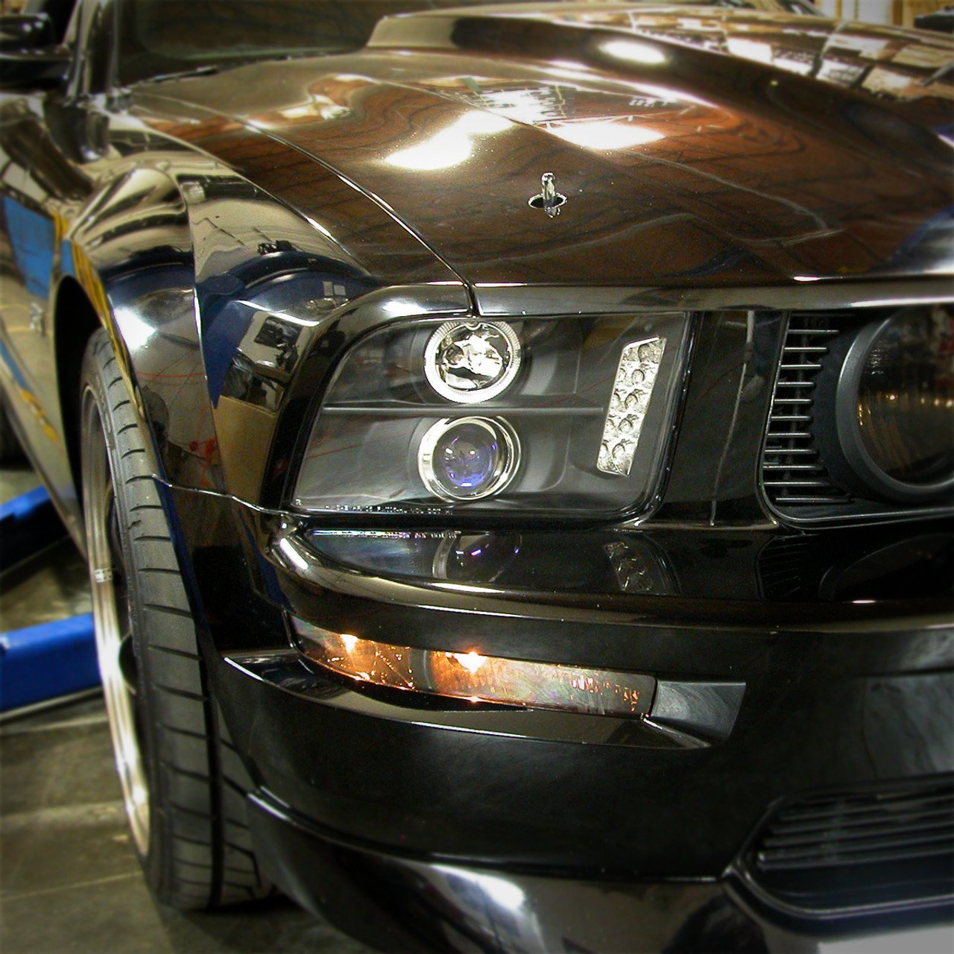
what depth is the blue-tinted projector lens seen at 469,457 at
1.60 meters.
Which is the more distant of the chrome wheel and the turn signal lens seen at 477,677?
The chrome wheel.
Measure the chrome wheel for me, longest side.
0.59 meters.
